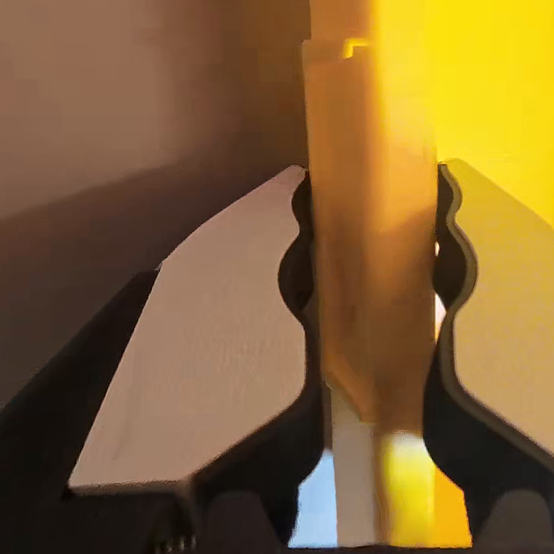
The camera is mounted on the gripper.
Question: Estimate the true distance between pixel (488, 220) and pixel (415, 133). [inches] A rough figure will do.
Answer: It comes to 1 inch.

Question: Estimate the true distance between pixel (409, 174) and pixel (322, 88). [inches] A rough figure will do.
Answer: It comes to 1 inch.

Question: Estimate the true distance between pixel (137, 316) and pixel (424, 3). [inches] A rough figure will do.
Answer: It comes to 3 inches.

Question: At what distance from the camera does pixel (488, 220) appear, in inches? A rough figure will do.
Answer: About 4 inches.

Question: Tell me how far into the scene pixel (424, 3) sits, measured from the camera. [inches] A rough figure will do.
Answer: Depth: 3 inches.

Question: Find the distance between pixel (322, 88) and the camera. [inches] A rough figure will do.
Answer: I'd estimate 4 inches.

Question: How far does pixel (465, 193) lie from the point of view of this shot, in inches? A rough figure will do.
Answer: Roughly 4 inches from the viewpoint.

